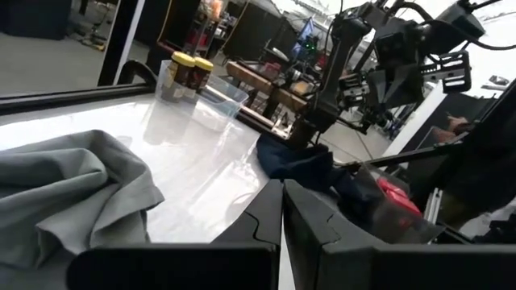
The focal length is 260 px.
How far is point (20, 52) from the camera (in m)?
2.229
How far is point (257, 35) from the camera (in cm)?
534.8
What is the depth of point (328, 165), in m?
0.580
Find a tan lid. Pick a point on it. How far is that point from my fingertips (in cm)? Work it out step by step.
Where the fingertips would meet: pixel (283, 193), depth ≈ 11.0 cm
Tan lid: pixel (181, 57), depth ≈ 55.8 cm
Ahead = object depth - fingertip depth = 55.8 - 11.0 = 44.8 cm
Right of the fingertips ≈ -17.7 cm
Down from the fingertips ≈ -21.2 cm
Total distance = √(ahead² + right² + down²) = √(44.8² + (-17.7)² + (-21.2)²) = 52.6 cm
